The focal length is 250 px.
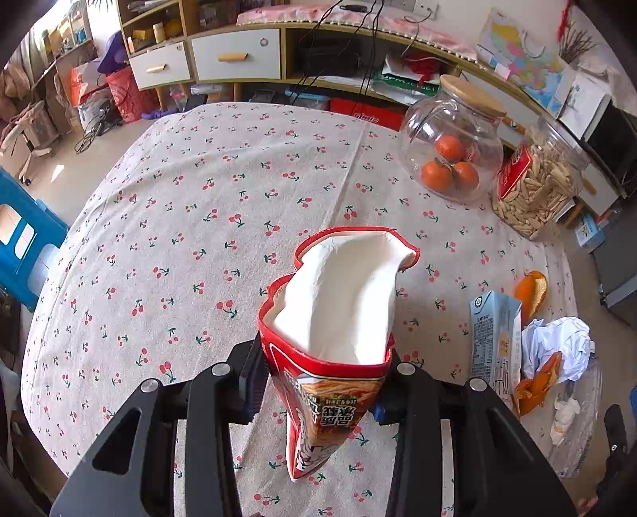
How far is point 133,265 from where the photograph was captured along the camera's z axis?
0.20m

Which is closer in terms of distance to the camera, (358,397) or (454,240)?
(358,397)

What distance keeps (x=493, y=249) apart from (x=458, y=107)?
16.2cm

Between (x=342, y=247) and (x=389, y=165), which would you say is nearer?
(x=342, y=247)

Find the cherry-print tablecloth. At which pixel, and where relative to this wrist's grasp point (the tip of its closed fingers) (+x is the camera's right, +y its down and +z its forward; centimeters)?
(199, 199), offset (-12.1, -10.3, 10.6)

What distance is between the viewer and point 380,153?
28.1cm

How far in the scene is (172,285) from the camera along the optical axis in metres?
0.19

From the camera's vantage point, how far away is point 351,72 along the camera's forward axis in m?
0.62

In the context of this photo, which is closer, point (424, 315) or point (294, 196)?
point (424, 315)

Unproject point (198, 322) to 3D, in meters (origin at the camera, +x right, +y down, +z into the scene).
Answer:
(-0.093, 0.048, 0.179)

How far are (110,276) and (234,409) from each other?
0.23m

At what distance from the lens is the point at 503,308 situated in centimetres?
16.2

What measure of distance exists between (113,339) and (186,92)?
1.08 m

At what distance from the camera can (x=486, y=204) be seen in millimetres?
258

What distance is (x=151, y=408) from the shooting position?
0.175 ft

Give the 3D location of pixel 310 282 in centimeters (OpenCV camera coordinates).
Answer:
(-0.1, 0.7, 9.0)

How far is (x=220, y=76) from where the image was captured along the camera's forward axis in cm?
67.2

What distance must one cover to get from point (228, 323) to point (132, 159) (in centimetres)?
31.7

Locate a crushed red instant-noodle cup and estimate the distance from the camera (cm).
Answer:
(339, 318), 8.3 cm
